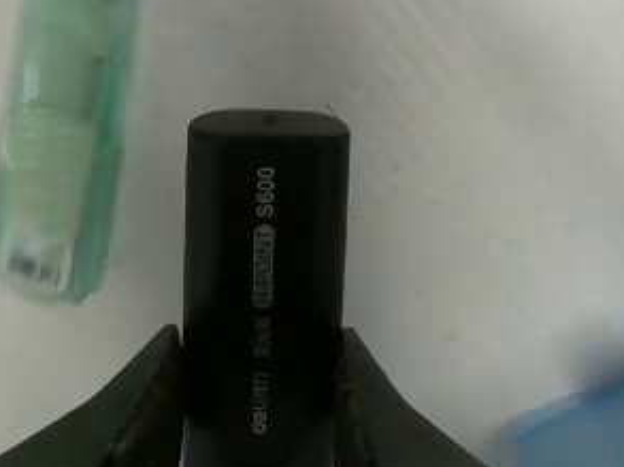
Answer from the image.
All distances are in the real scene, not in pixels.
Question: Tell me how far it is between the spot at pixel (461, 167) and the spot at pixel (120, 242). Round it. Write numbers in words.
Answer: three inches

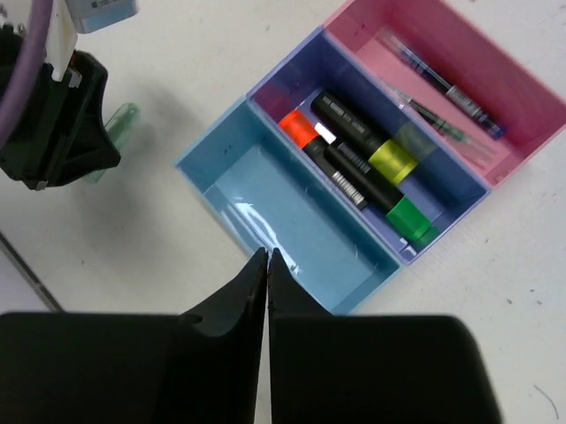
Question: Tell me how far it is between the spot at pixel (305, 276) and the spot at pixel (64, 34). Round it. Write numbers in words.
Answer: nine inches

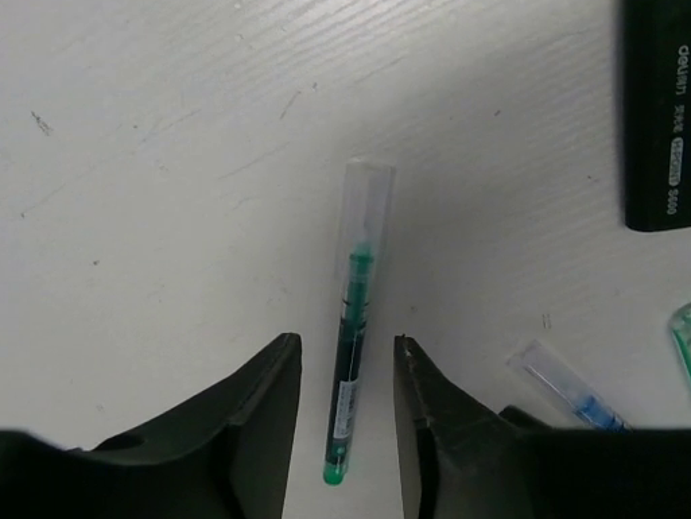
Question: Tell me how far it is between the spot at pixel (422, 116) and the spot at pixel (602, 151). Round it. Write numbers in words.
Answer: two inches

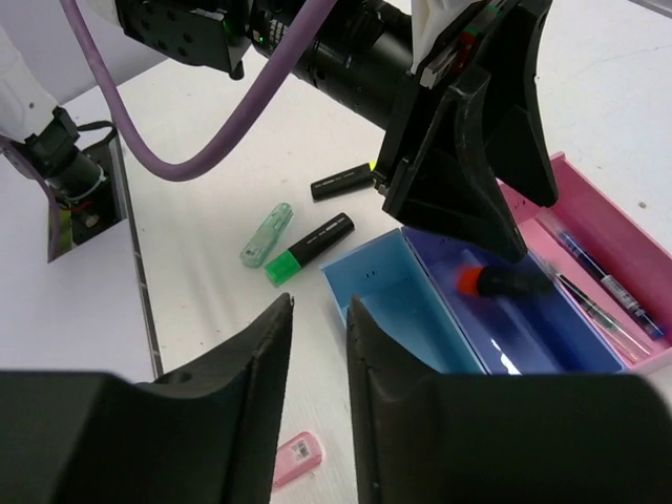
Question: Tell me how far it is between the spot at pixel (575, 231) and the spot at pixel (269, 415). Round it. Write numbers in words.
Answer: fourteen inches

